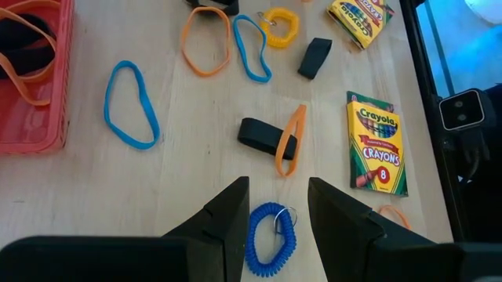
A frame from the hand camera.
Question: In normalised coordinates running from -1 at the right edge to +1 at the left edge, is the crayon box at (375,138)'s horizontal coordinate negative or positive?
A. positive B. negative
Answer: B. negative

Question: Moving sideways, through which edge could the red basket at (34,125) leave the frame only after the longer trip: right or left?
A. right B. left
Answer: A. right

